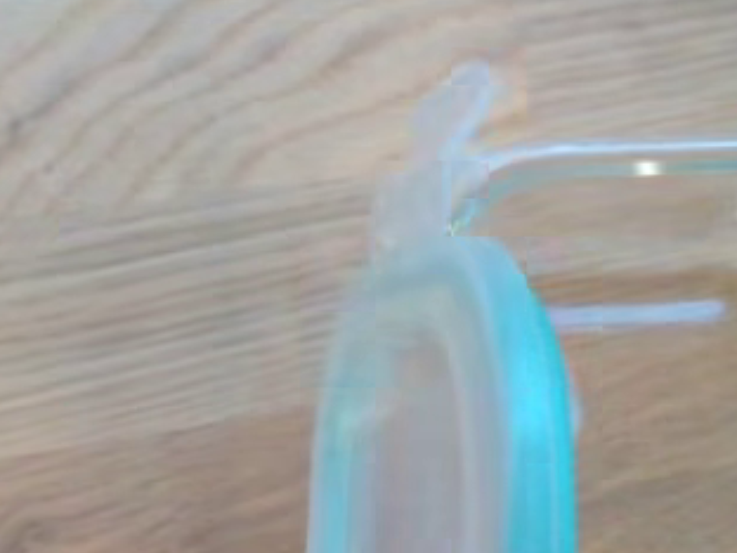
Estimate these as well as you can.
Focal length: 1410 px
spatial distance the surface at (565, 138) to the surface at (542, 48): 2 cm
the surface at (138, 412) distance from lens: 31 cm
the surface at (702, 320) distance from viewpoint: 35 cm
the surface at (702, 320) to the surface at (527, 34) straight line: 8 cm
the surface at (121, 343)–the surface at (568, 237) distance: 11 cm
